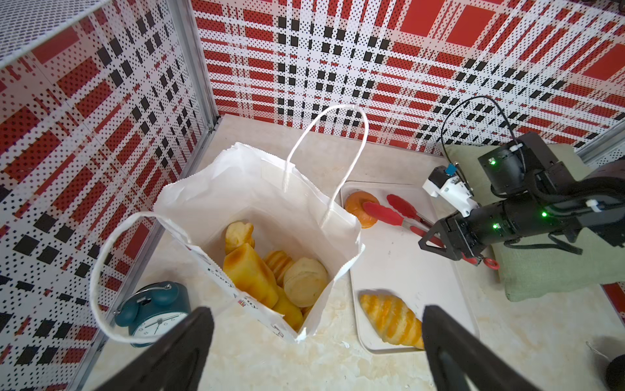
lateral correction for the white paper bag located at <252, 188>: left
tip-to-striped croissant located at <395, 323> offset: 14.9 centimetres to the right, 29.8 centimetres down and 19.8 centimetres forward
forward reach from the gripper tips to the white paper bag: 25.5 centimetres
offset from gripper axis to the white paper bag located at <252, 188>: 10.1 centimetres to the left and 6.4 centimetres down
